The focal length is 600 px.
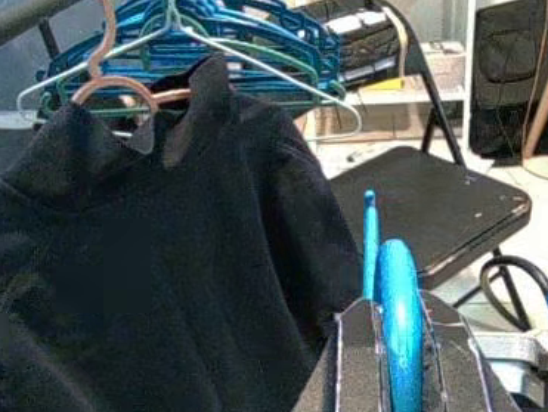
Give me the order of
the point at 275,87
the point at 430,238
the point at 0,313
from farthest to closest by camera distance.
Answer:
the point at 430,238 → the point at 275,87 → the point at 0,313

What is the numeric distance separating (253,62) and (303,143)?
131 mm

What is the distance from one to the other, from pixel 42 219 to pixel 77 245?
3.5 cm

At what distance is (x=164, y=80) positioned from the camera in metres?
0.540

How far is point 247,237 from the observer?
0.604 m

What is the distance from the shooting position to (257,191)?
0.619m

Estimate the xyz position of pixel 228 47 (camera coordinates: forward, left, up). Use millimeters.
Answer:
(557, 40, 141)

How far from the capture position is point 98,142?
0.469m

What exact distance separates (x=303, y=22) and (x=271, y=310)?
296 millimetres

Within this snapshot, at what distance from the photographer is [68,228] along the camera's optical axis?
48.3 cm

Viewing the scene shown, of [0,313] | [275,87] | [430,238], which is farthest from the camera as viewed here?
[430,238]

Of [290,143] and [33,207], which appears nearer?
[33,207]

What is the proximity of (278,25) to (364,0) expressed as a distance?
20.31 inches

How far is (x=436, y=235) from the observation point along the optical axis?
38.36 inches

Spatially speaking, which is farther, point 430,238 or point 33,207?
point 430,238

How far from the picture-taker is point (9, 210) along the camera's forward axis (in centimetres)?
46.0

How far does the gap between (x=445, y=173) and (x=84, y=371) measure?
781 mm

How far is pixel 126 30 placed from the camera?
2.089 feet

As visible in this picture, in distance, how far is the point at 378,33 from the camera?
101.8cm

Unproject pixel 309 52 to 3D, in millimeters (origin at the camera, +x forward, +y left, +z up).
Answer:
(599, -36, 150)

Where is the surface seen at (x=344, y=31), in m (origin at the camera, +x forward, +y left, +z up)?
(1.009, -0.119, 0.289)

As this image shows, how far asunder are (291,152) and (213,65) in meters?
0.135
